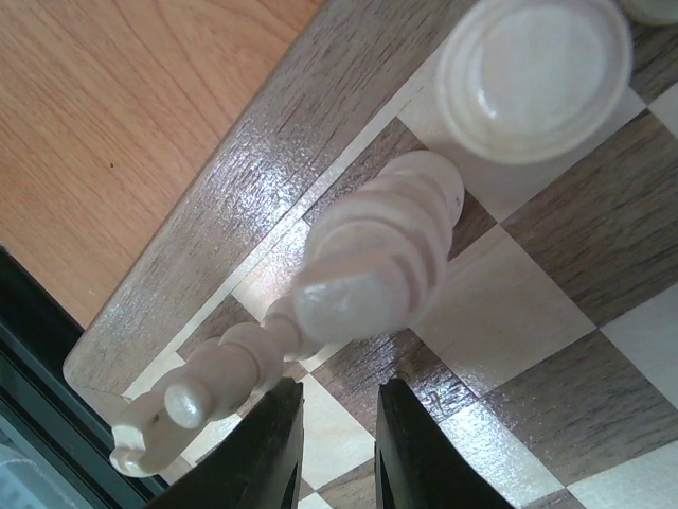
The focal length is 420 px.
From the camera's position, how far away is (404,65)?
0.258 ft

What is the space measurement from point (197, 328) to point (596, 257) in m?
0.100

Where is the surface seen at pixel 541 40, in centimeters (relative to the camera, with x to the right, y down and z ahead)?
(3.5, -3.7, 7.1)

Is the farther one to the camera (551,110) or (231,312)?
(231,312)

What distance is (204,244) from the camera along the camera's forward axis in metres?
0.107

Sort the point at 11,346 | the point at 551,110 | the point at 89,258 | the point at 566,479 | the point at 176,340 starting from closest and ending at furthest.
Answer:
the point at 551,110 → the point at 566,479 → the point at 176,340 → the point at 89,258 → the point at 11,346

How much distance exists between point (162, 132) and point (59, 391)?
0.476 feet

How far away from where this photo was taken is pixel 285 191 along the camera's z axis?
95mm

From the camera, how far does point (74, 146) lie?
14.0cm

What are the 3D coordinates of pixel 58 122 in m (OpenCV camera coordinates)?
(-0.095, -0.044, 0.139)

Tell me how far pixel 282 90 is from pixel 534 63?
4.9 centimetres

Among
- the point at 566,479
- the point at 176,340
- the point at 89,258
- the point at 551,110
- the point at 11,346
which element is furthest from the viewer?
the point at 11,346

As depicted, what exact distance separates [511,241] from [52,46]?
0.483 ft

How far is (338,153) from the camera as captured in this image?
88 mm

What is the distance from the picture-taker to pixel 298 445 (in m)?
0.095

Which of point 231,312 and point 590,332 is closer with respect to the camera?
point 590,332

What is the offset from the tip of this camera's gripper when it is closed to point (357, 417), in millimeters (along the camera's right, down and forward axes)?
(4, 10, 15)

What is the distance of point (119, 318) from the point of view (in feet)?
0.414

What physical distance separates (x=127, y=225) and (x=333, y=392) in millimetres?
93

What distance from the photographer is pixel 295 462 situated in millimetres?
89

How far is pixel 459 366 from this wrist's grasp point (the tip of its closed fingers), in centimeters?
2.8

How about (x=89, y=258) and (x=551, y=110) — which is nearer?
(x=551, y=110)

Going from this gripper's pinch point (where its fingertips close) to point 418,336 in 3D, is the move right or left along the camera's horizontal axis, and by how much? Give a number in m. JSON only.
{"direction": "right", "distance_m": 0.018}

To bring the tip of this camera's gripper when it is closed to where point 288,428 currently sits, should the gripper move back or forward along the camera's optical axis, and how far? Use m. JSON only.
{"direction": "back", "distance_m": 0.017}

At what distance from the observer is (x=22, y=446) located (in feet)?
0.718

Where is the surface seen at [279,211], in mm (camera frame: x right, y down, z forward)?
(-14, -10, 97)
